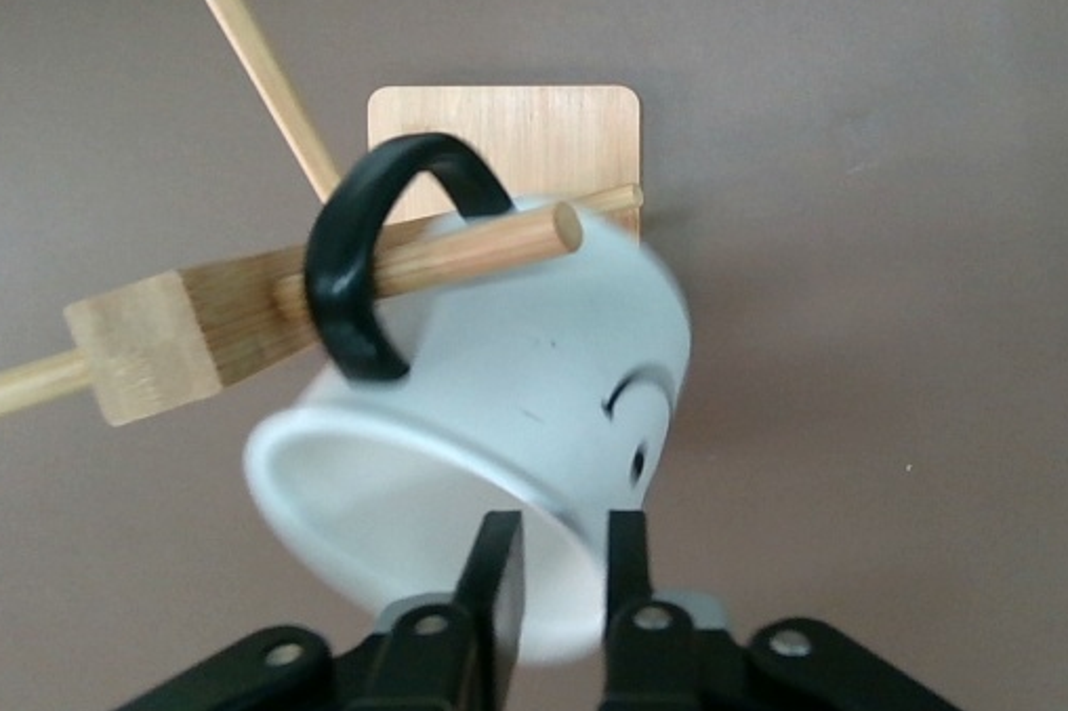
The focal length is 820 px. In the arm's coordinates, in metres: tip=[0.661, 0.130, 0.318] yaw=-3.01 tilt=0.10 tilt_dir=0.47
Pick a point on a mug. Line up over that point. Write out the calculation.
Mug: at (503, 419)
Spot straight below the gripper: (568, 550)
Error right in the image: about -0.015 m
Error up in the image: about 0.025 m
Image right, in the arm's axes = (cos(yaw), sin(yaw)) = (cos(-3.01), sin(-3.01)) = (-0.991, -0.131)
Image up, in the arm's axes = (-sin(yaw), cos(yaw)) = (0.131, -0.991)
Move = error right * image right + error up * image up = -0.015 * (-0.991, -0.131) + 0.025 * (0.131, -0.991) = (0.018, -0.023) m
New position = tip + move = (0.661, 0.130) + (0.018, -0.023) = (0.679, 0.107) m
Distance to move = sqrt(0.018^2 + (-0.023)^2) = 0.029 m
Lined up already (within 0.02 m)? 0.029 >= 0.02, so no
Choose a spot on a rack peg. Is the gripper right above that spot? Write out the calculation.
Rack peg: at (471, 249)
Spot straight below the gripper: (568, 550)
Error right in the image: about -0.016 m
Error up in the image: about 0.064 m
Image right, in the arm's axes = (cos(yaw), sin(yaw)) = (cos(-3.01), sin(-3.01)) = (-0.991, -0.131)
Image up, in the arm's axes = (-sin(yaw), cos(yaw)) = (0.131, -0.991)
Move = error right * image right + error up * image up = -0.016 * (-0.991, -0.131) + 0.064 * (0.131, -0.991) = (0.024, -0.061) m
New position = tip + move = (0.661, 0.130) + (0.024, -0.061) = (0.685, 0.069) m
Distance to move = sqrt(0.024^2 + (-0.061)^2) = 0.066 m
Lined up (within 0.02 m)? 0.066 >= 0.02, so no
